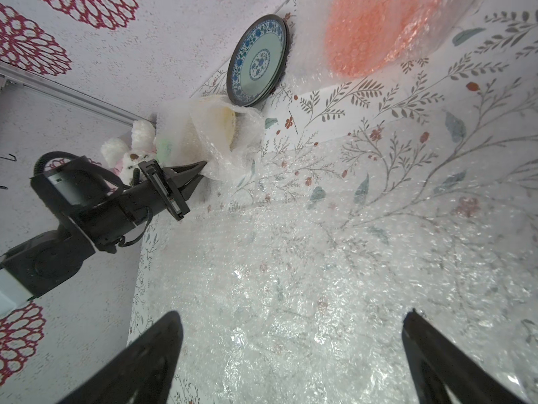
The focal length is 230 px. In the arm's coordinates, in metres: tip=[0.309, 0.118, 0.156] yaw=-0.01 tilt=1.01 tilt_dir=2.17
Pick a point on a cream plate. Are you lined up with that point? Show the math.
Cream plate: at (224, 121)
Going straight down, the gripper lands at: (404, 301)
Offset right in the image ≈ -0.239 m
Offset up in the image ≈ 0.250 m
Image right, in the arm's axes = (cos(yaw), sin(yaw)) = (cos(-0.01), sin(-0.01)) = (1.000, -0.010)
Image up, in the arm's axes = (-sin(yaw), cos(yaw)) = (0.010, 1.000)
Move = offset right * image right + offset up * image up = -0.239 * (1.000, -0.010) + 0.250 * (0.010, 1.000) = (-0.236, 0.252) m
New position = tip + move = (0.309, 0.118) + (-0.236, 0.252) = (0.073, 0.370) m
Distance to move = sqrt((-0.236)^2 + 0.252^2) = 0.345 m
Lined up (within 0.02 m)? 0.345 >= 0.02, so no
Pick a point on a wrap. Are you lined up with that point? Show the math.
Wrap: at (218, 153)
Going straight down, the gripper lands at: (404, 301)
Offset right in the image ≈ -0.252 m
Offset up in the image ≈ 0.198 m
Image right, in the arm's axes = (cos(yaw), sin(yaw)) = (cos(-0.01), sin(-0.01)) = (1.000, -0.010)
Image up, in the arm's axes = (-sin(yaw), cos(yaw)) = (0.010, 1.000)
Move = offset right * image right + offset up * image up = -0.252 * (1.000, -0.010) + 0.198 * (0.010, 1.000) = (-0.250, 0.201) m
New position = tip + move = (0.309, 0.118) + (-0.250, 0.201) = (0.059, 0.319) m
Distance to move = sqrt((-0.250)^2 + 0.201^2) = 0.321 m
Lined up (within 0.02 m)? 0.321 >= 0.02, so no
